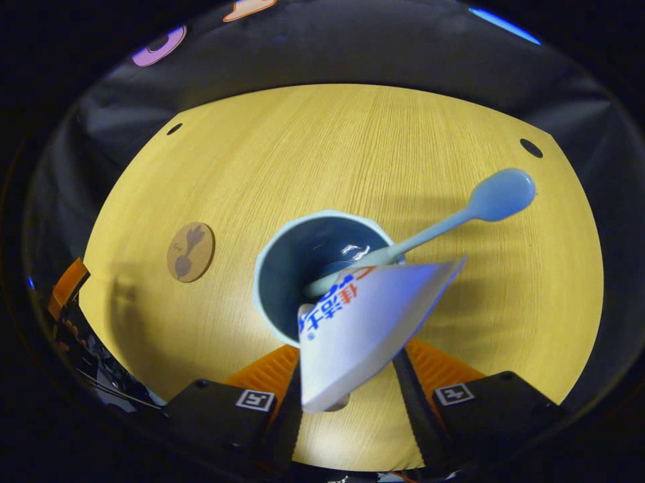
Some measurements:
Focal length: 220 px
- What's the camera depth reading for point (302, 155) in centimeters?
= 25.3
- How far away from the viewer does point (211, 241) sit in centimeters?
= 22.0
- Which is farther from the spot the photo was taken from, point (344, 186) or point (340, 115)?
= point (340, 115)
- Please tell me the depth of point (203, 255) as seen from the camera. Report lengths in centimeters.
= 21.5
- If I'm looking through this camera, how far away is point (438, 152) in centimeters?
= 22.4
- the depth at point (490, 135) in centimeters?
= 22.8
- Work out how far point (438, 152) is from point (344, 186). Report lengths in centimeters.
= 13.7
